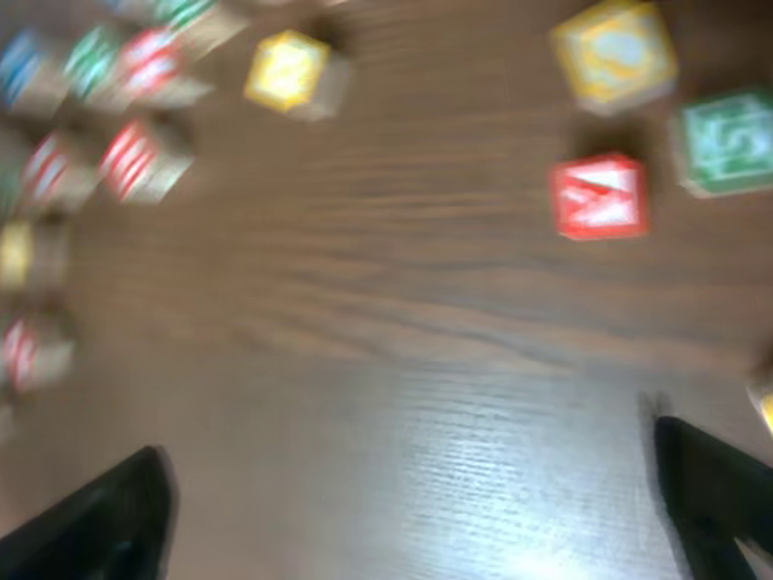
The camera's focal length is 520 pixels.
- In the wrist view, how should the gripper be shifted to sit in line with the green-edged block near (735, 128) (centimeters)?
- 12cm to the right and 5cm up.
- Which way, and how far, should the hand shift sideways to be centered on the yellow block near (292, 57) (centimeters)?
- 5cm to the left.
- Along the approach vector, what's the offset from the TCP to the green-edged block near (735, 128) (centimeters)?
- About 13cm.
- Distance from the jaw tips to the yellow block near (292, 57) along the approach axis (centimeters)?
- About 21cm.
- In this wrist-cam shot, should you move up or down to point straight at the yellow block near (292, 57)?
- Up.
